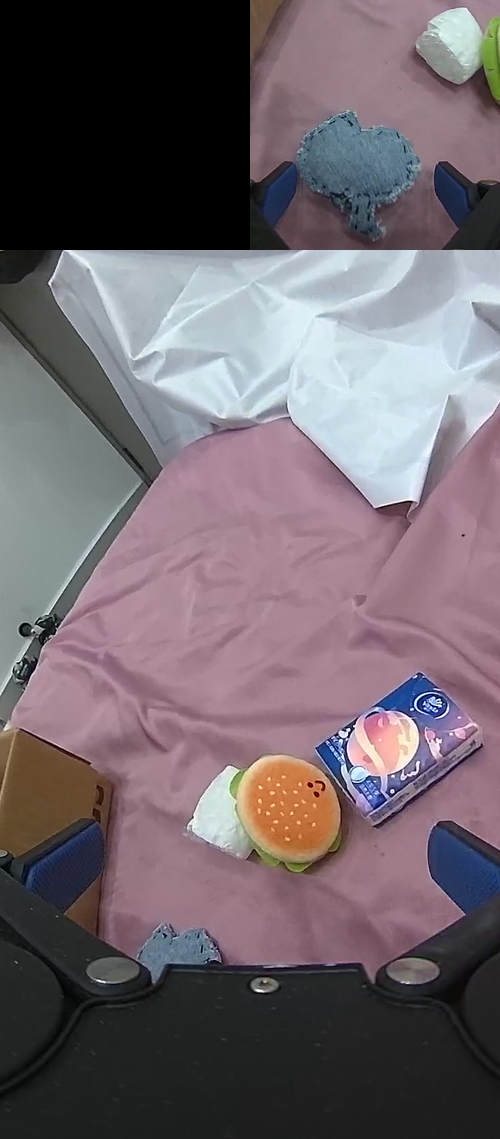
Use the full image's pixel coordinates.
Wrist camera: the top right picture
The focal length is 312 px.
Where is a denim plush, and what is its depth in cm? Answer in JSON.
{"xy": [358, 170], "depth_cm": 15.2}
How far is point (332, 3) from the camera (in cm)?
21.8
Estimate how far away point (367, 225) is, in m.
0.147
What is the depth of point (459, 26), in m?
0.191
